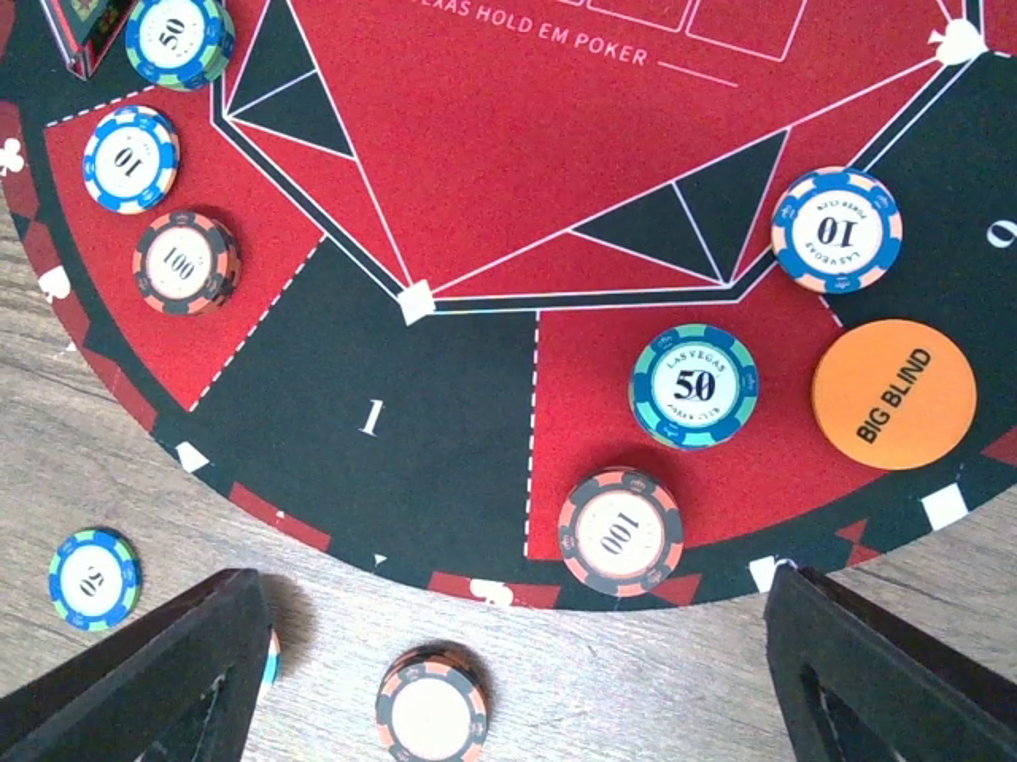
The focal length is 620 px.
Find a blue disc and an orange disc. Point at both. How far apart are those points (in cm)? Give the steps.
Blue disc: pixel (693, 388), depth ≈ 20.3 cm
Orange disc: pixel (895, 396), depth ≈ 19.9 cm
Offset across the image ≈ 6.5 cm
Depth offset = 20.3 - 19.9 = 0.4 cm
Straight-line distance = √(offset across the image² + depth offset²) = √(6.5² + 0.4²) = 6.5 cm
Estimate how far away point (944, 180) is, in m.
0.203
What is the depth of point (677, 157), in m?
0.217
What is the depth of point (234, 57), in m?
0.245
